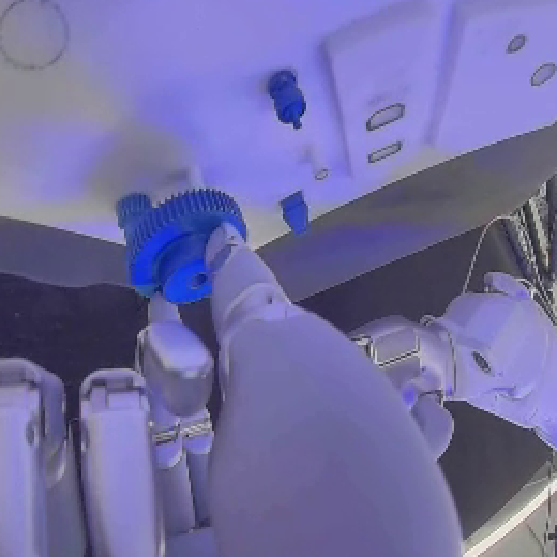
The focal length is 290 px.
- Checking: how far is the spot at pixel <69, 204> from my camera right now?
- It's about 133 millimeters away.
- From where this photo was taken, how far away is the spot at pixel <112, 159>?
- Its depth is about 124 millimeters.
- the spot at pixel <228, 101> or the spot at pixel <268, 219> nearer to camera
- Going with the spot at pixel <228, 101>.
